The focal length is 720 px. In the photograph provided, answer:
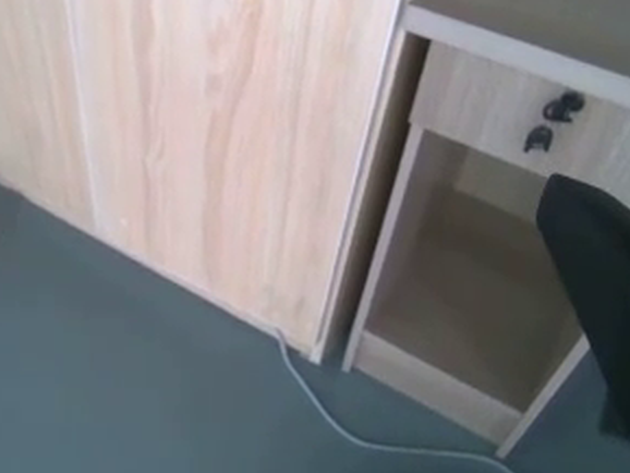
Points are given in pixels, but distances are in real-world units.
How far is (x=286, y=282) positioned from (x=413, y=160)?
277 mm

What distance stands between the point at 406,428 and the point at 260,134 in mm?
504

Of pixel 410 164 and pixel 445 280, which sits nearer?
pixel 410 164

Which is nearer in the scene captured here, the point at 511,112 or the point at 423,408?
the point at 511,112

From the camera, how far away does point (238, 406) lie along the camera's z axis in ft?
3.48

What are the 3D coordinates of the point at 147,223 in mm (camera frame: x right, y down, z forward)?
(-253, -18, 1049)

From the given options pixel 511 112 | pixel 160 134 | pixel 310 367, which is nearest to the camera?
pixel 511 112

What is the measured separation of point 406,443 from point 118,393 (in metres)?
0.42

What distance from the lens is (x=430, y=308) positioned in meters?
1.10

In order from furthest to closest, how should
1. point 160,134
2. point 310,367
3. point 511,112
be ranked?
point 310,367
point 160,134
point 511,112

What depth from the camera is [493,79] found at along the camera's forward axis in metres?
0.69

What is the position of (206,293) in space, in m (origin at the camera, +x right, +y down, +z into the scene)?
(-0.172, 0.089, 1.097)

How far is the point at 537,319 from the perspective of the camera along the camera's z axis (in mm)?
1107

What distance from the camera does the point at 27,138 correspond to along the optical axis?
1051 millimetres

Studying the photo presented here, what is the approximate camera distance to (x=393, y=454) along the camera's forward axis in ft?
3.46

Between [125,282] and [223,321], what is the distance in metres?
0.18

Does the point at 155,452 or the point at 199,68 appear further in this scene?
the point at 155,452

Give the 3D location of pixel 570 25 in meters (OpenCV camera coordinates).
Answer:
(0.219, -0.186, 0.682)

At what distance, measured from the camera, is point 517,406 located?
3.337ft

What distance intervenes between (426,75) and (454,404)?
0.53 m

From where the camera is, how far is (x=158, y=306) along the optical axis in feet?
3.75

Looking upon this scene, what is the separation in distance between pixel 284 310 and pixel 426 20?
0.49 metres

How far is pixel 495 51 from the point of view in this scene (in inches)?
26.17
